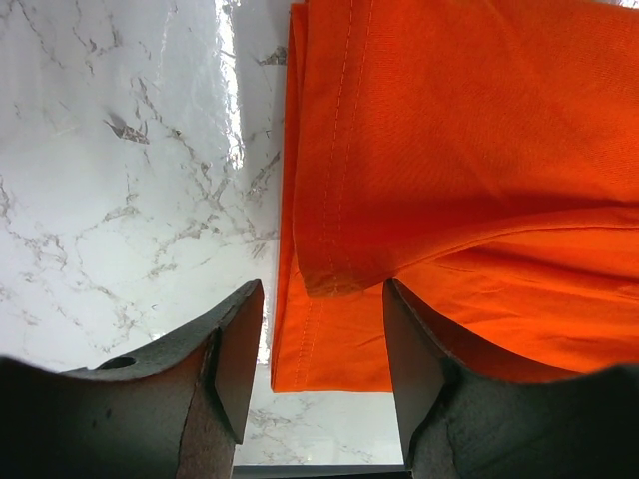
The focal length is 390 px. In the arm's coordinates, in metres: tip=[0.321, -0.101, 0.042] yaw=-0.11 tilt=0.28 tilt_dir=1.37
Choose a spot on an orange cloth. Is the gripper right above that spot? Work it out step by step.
Orange cloth: pixel (462, 145)
Where the gripper would land: (320, 276)
Offset right in the image ≈ 0.054 m
Offset up in the image ≈ 0.046 m
Image right, in the arm's axes = (cos(yaw), sin(yaw)) = (cos(-0.11), sin(-0.11)) = (0.994, -0.110)
Image up, in the arm's axes = (-sin(yaw), cos(yaw)) = (0.110, 0.994)
Move = offset right × image right + offset up × image up = 0.054 × (0.994, -0.110) + 0.046 × (0.110, 0.994) = (0.059, 0.040) m
Target = tip + move = (0.321, -0.101) + (0.059, 0.040) = (0.380, -0.061) m
Length of the move = √(0.059² + 0.040²) = 0.071 m
Lined up (within 0.02 m)? 0.071 ≥ 0.02, so no
